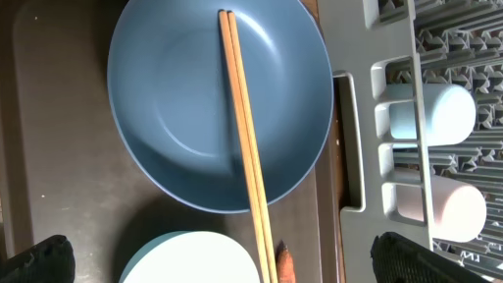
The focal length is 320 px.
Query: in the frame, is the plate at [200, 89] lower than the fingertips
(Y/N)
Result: N.
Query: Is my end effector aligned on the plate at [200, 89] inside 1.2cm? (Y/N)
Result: N.
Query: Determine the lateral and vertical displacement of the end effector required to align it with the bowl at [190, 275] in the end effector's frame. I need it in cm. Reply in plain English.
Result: It needs 2.6cm to the left and 15.4cm down.
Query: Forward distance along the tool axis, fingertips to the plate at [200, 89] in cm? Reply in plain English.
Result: The plate at [200, 89] is 20.8cm ahead.
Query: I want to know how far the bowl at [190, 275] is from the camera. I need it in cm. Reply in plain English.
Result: That's 27.4cm.
